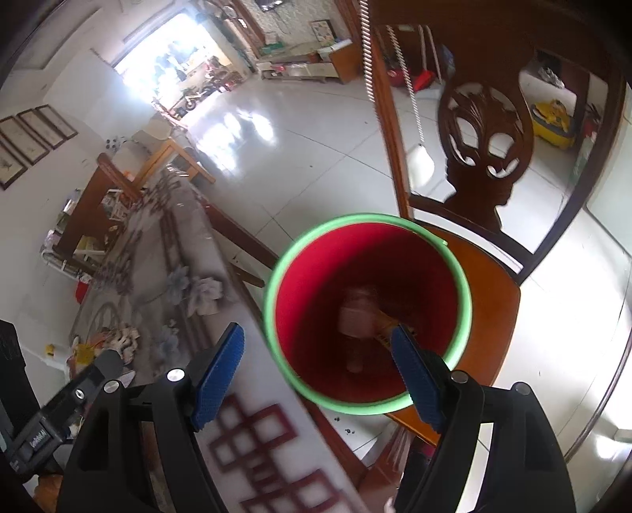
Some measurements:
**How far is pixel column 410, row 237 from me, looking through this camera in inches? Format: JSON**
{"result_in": 11.6}

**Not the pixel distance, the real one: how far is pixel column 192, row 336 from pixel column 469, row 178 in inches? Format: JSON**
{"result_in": 19.2}

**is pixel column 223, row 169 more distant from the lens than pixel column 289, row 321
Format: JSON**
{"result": true}

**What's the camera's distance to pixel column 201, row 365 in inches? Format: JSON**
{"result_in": 3.1}

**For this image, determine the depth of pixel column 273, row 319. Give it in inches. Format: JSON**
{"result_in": 11.6}

